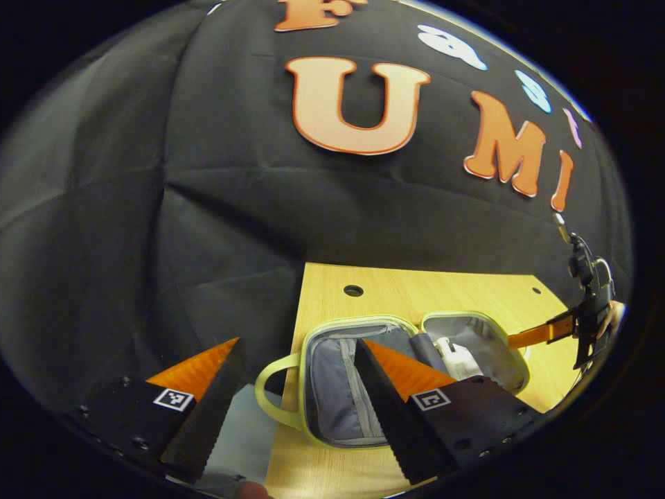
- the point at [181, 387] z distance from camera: 6.6 cm
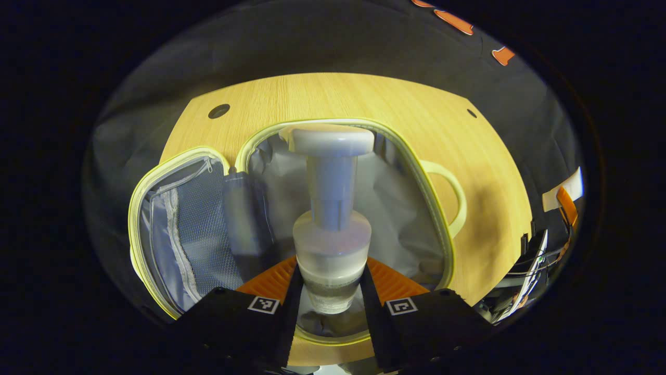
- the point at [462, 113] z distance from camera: 43.3 cm
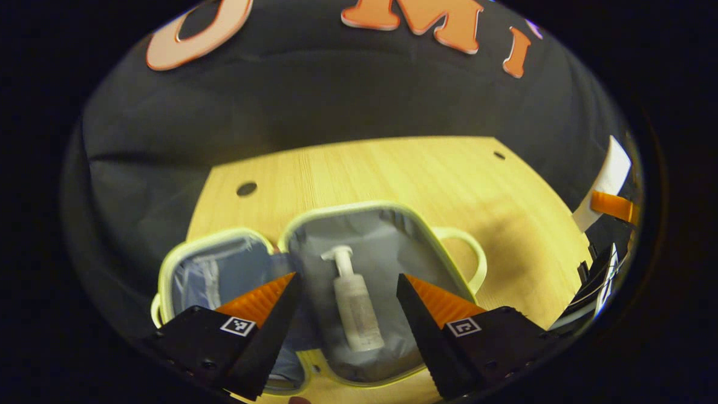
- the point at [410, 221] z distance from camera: 31.4 cm
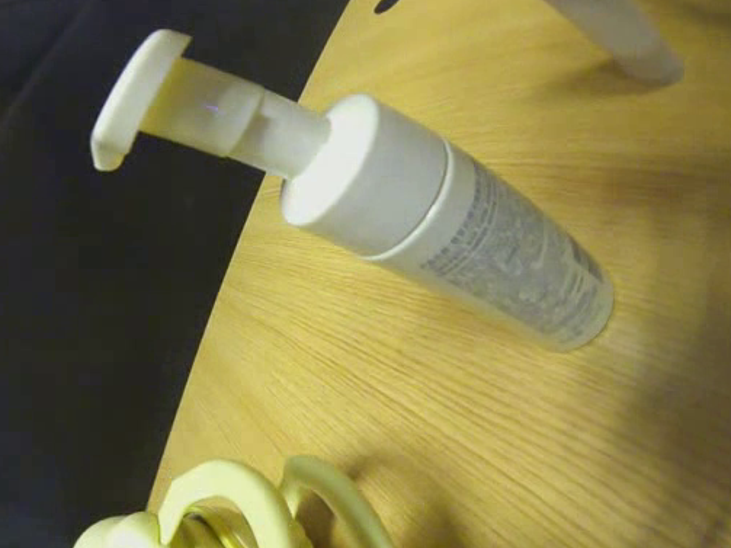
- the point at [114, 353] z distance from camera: 43.2 cm
